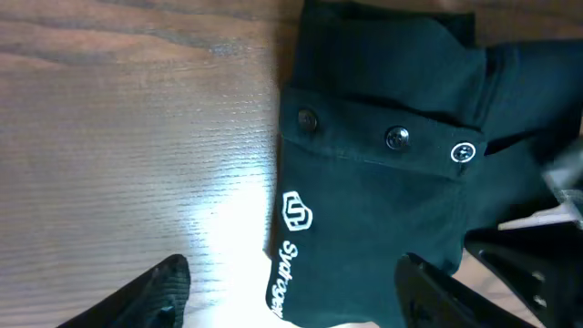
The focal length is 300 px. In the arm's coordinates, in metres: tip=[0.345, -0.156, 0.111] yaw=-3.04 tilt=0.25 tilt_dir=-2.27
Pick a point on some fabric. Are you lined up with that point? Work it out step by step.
Fabric: pixel (377, 203)
Spot straight below the gripper: (261, 165)
Error right in the picture ≈ 0.063 m
Error up in the picture ≈ -0.011 m
Picture right, in the arm's axes = (cos(yaw), sin(yaw)) = (cos(-3.04), sin(-3.04)) = (-0.995, -0.101)
Picture up, in the arm's axes = (-sin(yaw), cos(yaw)) = (0.101, -0.995)
Move = error right * picture right + error up * picture up = 0.063 * (-0.995, -0.101) + (-0.011) * (0.101, -0.995) = (-0.064, 0.005) m
Target = tip + move = (0.345, -0.156) + (-0.064, 0.005) = (0.281, -0.151) m
Distance to move = sqrt((-0.064)^2 + 0.005^2) = 0.064 m
Lined up (within 0.02 m)? 0.064 >= 0.02, so no
